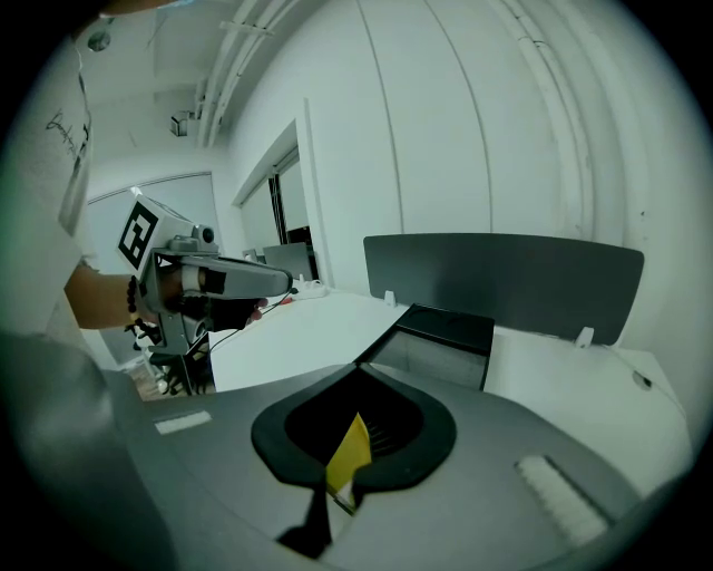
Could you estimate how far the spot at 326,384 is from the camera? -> approx. 77 millimetres
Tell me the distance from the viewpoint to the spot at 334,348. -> approx. 420 millimetres
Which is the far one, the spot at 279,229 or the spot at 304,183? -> the spot at 279,229
